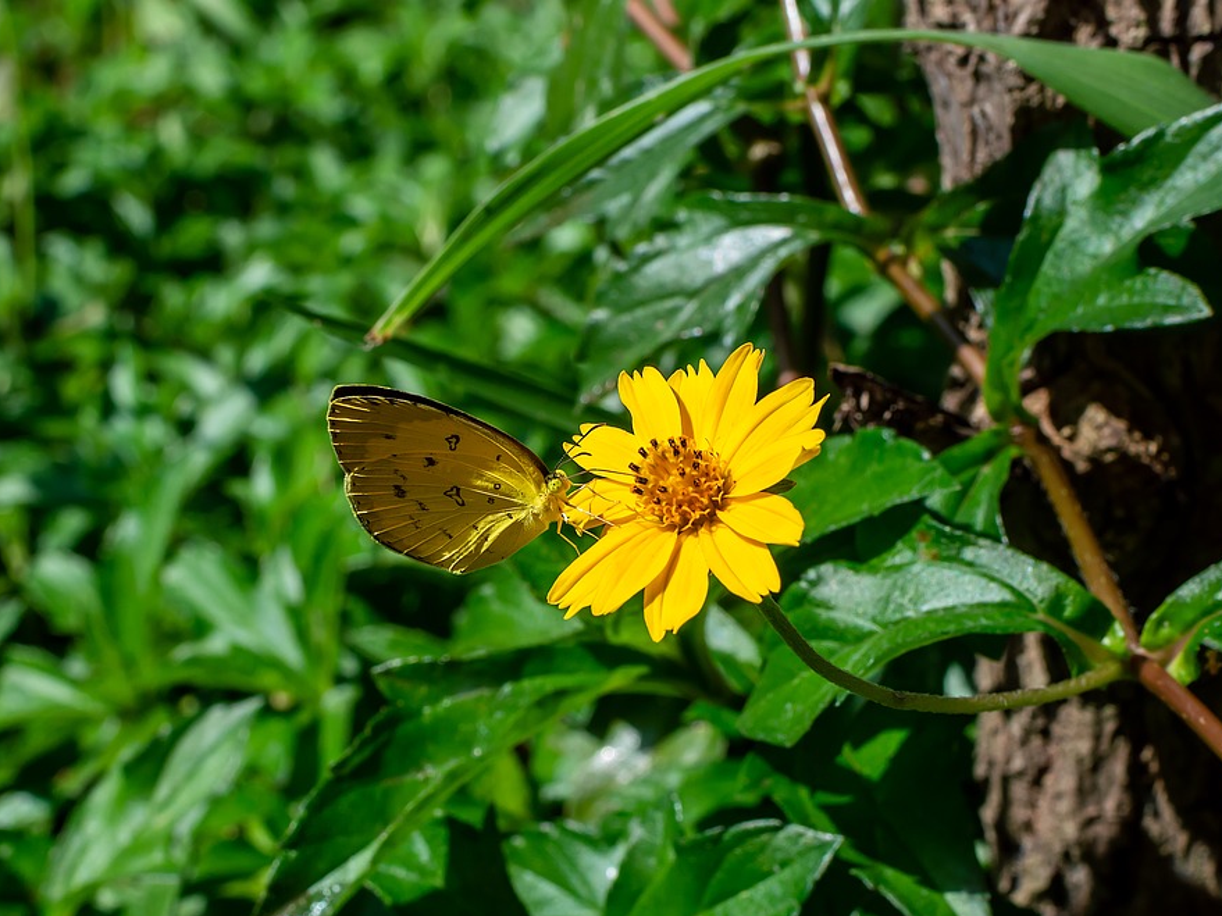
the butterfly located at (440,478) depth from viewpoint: 20.5 centimeters.
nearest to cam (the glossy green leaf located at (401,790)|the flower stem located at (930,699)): The flower stem.
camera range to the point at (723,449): 19.1 centimeters.
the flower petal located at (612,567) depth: 19.0 centimeters.
